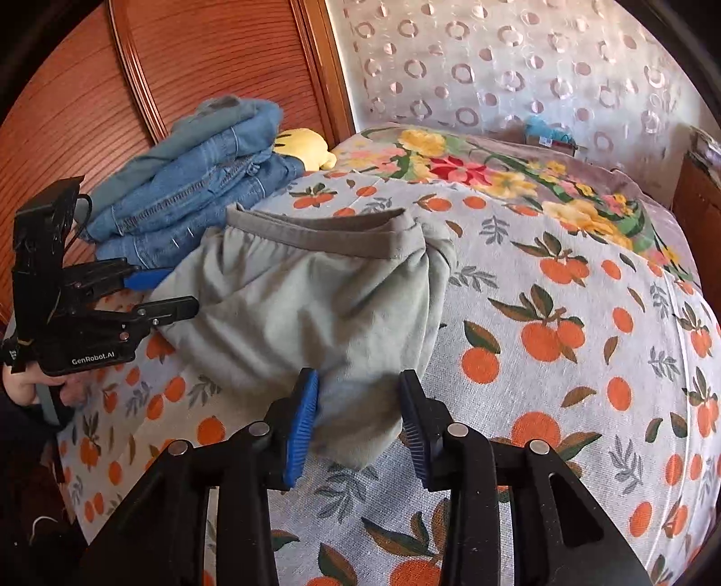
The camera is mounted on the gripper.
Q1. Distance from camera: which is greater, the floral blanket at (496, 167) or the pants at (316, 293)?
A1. the floral blanket

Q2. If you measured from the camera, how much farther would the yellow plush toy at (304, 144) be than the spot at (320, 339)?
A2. approximately 604 millimeters

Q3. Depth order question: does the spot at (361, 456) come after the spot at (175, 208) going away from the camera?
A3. no

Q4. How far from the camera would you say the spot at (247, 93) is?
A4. approximately 685 millimeters

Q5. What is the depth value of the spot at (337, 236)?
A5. approximately 160 millimeters

